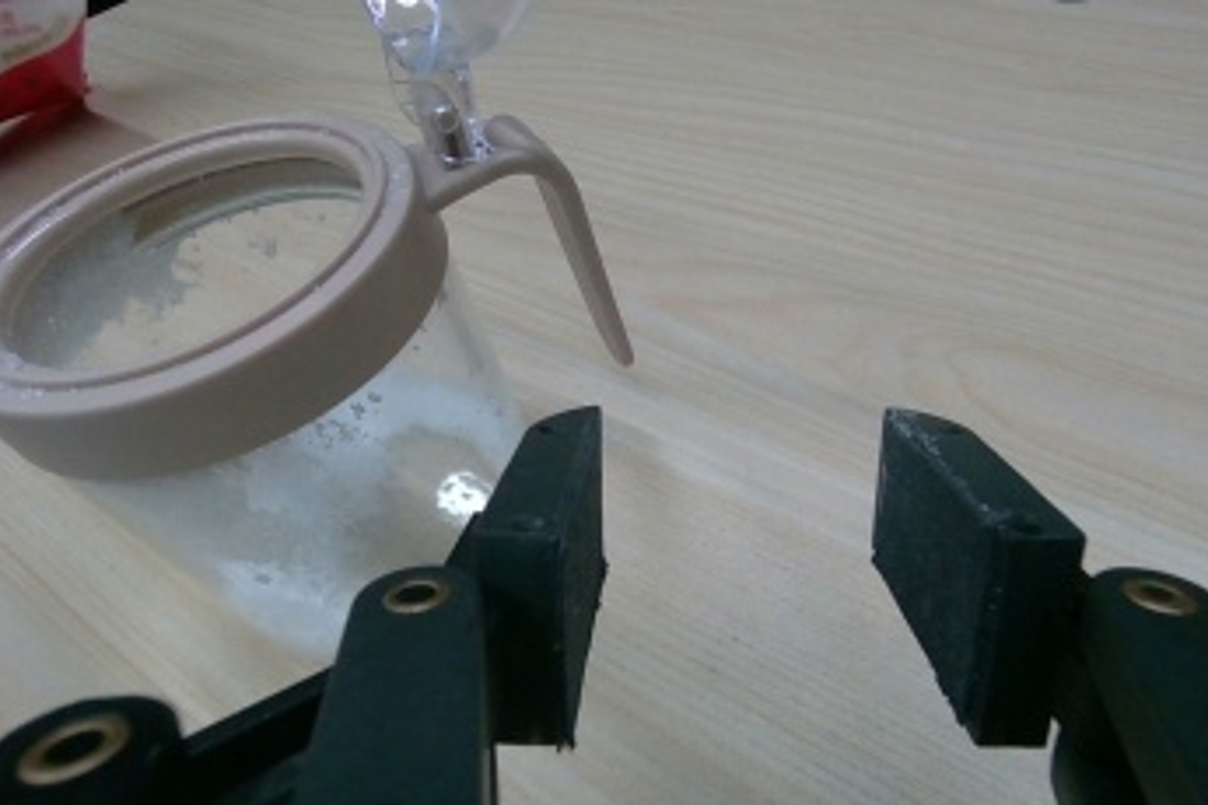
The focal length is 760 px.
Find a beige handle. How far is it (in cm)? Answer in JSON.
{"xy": [523, 155], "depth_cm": 14.1}
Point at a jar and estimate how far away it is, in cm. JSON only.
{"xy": [211, 344], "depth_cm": 10.7}
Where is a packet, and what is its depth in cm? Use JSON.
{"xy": [12, 75], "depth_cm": 35.1}
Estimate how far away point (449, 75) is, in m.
0.128
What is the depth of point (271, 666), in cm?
17.6
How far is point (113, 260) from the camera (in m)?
0.146
